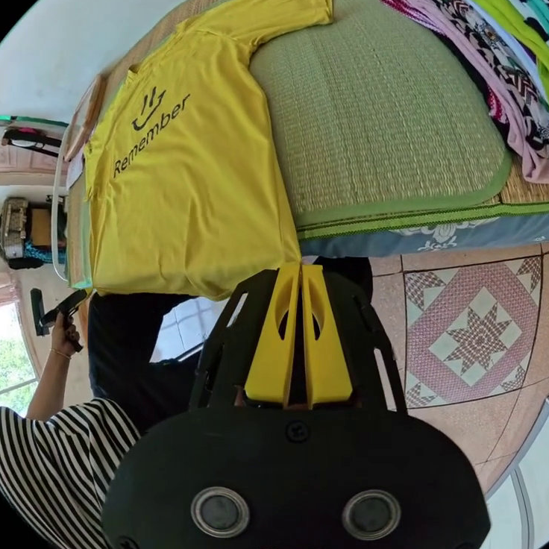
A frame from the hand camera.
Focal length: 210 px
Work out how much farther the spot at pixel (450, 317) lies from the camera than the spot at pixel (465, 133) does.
19.6 inches
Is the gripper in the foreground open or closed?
Closed or nearly closed.
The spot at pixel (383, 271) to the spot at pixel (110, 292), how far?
38.3 inches
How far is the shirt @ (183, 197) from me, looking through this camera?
13.4 inches
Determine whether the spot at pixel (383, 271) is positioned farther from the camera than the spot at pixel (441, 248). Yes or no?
yes
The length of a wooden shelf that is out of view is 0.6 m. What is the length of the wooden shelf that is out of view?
The length of the wooden shelf is 0.6 m.
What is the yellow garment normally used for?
It is normally worn to clothe the upper body.
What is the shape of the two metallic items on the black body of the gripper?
They are round.
